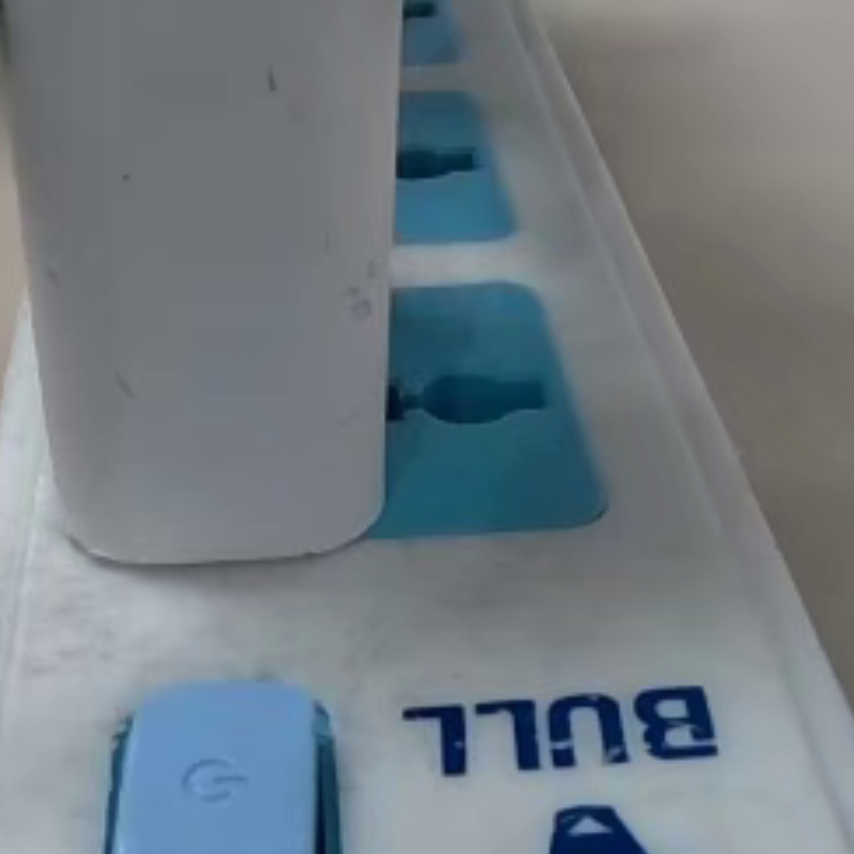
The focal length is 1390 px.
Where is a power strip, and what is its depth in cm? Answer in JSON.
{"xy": [635, 838], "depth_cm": 7.1}
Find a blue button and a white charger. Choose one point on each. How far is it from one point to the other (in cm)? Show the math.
Blue button: at (211, 831), depth ≈ 6.8 cm
White charger: at (204, 173), depth ≈ 7.3 cm
Gap in the image plane ≈ 3.4 cm
Depth gap = 7.3 - 6.8 = 0.5 cm
Distance = sqrt(gap in the image plane^2 + depth gap^2) = sqrt(3.4^2 + 0.5^2) = 3.4 cm
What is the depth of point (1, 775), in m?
0.076
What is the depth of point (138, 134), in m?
0.071
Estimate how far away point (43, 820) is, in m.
0.073
